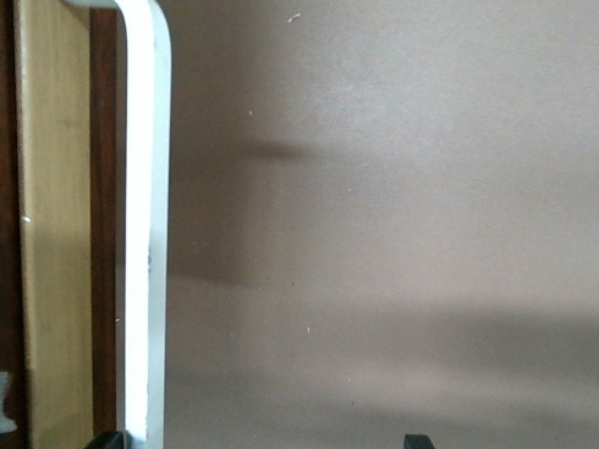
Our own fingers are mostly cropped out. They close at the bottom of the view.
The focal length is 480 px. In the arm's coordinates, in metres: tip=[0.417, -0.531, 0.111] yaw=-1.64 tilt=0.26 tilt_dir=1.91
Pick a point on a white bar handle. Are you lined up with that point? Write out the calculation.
White bar handle: at (141, 248)
Where the gripper would land: (325, 334)
Error right in the picture ≈ -0.026 m
Error up in the picture ≈ 0.072 m
Picture right, in the arm's axes = (cos(yaw), sin(yaw)) = (cos(-1.64), sin(-1.64)) = (-0.069, -0.998)
Picture up, in the arm's axes = (-sin(yaw), cos(yaw)) = (0.998, -0.069)
Move = error right · picture right + error up · picture up = -0.026 · (-0.069, -0.998) + 0.072 · (0.998, -0.069) = (0.074, 0.021) m
New position = tip + move = (0.417, -0.531) + (0.074, 0.021) = (0.491, -0.510) m
Length of the move = √(0.074² + 0.021²) = 0.077 m
Lined up (within 0.02 m)? 0.077 ≥ 0.02, so no
